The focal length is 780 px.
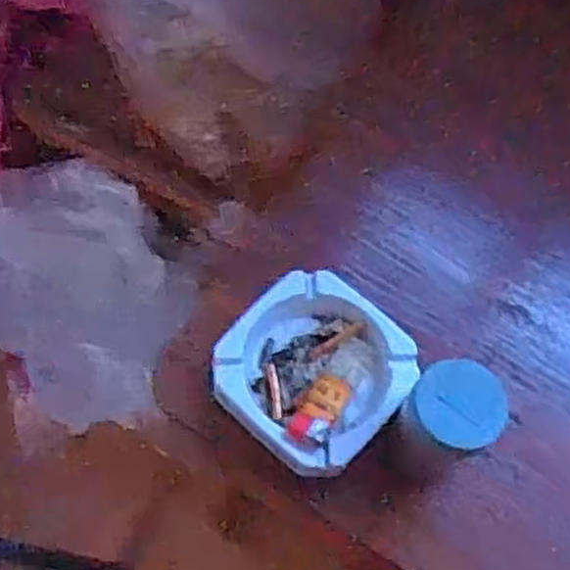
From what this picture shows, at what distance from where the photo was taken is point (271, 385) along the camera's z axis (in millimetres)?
480

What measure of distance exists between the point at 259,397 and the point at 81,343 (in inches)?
21.68

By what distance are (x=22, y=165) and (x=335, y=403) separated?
0.67 meters

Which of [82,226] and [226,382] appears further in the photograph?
[82,226]

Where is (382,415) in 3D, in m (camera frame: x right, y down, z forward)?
(0.058, 0.077, 0.463)

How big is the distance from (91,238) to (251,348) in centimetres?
55.1

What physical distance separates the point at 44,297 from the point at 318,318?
0.57 m

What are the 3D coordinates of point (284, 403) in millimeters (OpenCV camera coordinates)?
(0, 73, 483)

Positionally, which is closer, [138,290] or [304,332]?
[304,332]

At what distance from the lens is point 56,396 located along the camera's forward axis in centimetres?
95.8

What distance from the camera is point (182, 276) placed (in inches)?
39.03

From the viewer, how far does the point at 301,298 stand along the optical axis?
49.4 centimetres

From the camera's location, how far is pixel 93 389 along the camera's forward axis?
3.169ft

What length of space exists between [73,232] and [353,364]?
1.924 feet

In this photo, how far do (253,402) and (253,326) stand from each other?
0.05 m

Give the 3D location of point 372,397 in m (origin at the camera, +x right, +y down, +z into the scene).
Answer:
(0.054, 0.069, 0.480)

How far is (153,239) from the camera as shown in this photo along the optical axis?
38.78 inches

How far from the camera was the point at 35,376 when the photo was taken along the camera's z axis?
0.96 meters

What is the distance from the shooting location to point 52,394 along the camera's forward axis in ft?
3.14

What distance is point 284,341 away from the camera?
0.49 metres

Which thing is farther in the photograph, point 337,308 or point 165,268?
point 165,268
